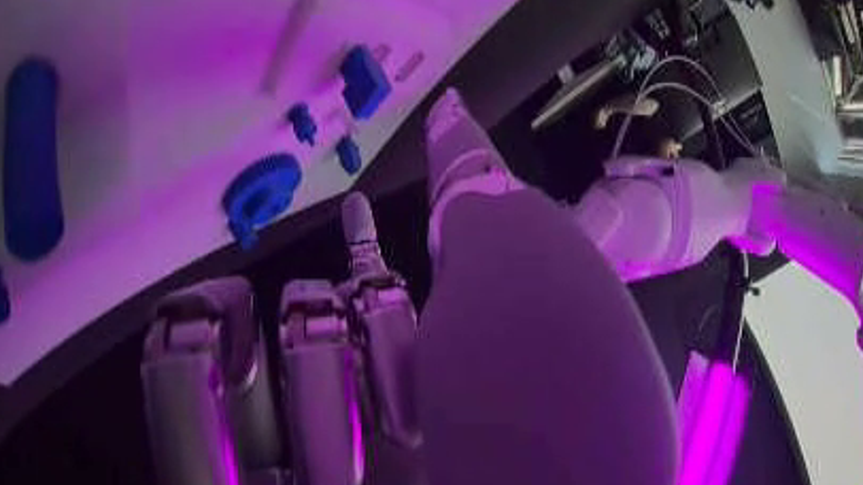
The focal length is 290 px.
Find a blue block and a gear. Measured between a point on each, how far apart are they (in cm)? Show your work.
Blue block: at (366, 81), depth ~ 12.7 cm
Gear: at (262, 194), depth ~ 17.9 cm
Offset across the image ~ 9.7 cm
Depth offset = 17.9 - 12.7 = 5.2 cm
Straight-line distance = sqrt(offset across the image**2 + depth offset**2) = sqrt(9.7**2 + 5.2**2) = 11.0 cm
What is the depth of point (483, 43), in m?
0.232
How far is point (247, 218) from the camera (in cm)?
18.5
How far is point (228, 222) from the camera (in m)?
0.196
